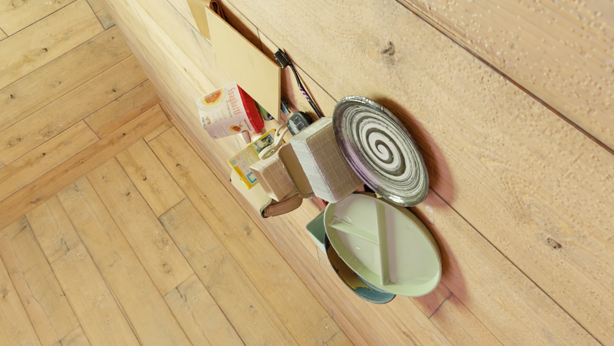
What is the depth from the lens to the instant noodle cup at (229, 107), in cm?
98.7
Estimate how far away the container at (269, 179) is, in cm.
102.8
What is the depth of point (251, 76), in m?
0.913
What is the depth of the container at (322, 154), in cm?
72.8
